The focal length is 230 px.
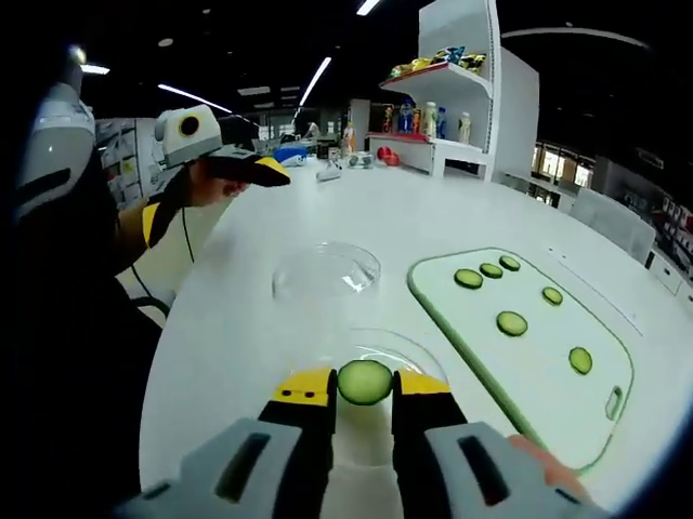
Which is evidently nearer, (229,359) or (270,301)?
(229,359)

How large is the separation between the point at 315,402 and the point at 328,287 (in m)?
0.158

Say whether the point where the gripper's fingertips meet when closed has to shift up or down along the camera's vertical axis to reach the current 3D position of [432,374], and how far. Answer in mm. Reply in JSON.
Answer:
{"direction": "down", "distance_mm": 26}

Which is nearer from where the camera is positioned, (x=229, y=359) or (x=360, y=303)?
(x=229, y=359)

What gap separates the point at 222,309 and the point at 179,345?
0.192ft

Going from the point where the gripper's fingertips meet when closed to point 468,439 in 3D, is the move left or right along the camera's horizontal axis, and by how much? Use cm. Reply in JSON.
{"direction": "right", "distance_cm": 2.2}

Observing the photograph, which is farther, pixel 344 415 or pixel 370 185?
pixel 370 185

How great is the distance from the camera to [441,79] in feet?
2.591

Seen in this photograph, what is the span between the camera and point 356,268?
0.259 metres

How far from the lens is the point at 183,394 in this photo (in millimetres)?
108

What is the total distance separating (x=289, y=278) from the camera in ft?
0.787

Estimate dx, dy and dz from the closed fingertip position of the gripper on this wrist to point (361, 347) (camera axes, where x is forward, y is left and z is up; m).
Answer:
(0.038, 0.008, -0.011)

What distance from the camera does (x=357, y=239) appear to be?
1.071 ft

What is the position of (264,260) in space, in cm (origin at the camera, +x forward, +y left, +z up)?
(27.0, 11.5, 0.1)

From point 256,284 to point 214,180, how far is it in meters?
0.153

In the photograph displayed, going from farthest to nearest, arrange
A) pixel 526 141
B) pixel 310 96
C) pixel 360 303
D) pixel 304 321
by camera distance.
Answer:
pixel 310 96 > pixel 526 141 > pixel 360 303 > pixel 304 321

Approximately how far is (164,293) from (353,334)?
1.454ft

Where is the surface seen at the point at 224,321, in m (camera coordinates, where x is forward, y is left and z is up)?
(0.177, 0.120, -0.055)

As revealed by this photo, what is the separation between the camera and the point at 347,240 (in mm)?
320

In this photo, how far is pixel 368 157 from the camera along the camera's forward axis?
95.8 centimetres

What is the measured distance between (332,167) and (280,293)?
0.597 m

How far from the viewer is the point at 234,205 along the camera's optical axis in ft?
1.572

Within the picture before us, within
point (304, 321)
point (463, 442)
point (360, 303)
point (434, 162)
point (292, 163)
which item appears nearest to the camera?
point (463, 442)

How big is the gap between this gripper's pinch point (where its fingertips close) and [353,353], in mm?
38

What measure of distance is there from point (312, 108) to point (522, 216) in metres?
6.585

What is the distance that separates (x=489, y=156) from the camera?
901 millimetres

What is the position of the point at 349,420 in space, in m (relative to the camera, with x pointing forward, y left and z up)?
(0.113, 0.005, -0.096)
